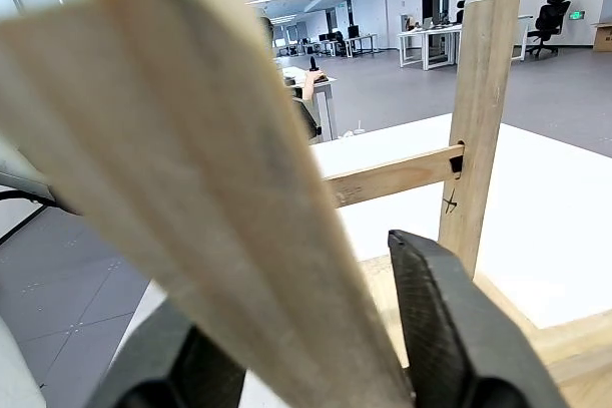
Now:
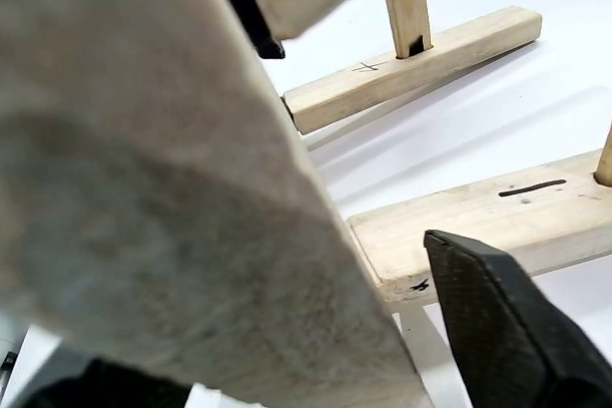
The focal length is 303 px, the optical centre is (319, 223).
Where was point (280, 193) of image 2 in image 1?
moved
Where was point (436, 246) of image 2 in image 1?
on the gripper
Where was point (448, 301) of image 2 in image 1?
on the gripper
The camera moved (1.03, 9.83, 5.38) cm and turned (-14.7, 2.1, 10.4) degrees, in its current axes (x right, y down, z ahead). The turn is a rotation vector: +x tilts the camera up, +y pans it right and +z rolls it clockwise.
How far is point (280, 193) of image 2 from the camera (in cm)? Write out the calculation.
Match in image 1: it moved, so can't triangulate
Estimated depth ≈ 4.2 cm
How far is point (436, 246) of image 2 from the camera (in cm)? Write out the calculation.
Match in image 1: it moves with the camera, so can't triangulate
Estimated depth ≈ 8.5 cm
